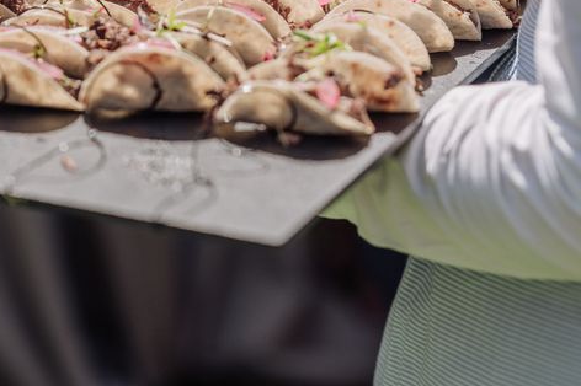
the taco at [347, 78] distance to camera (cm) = 124.1
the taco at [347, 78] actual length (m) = 0.103
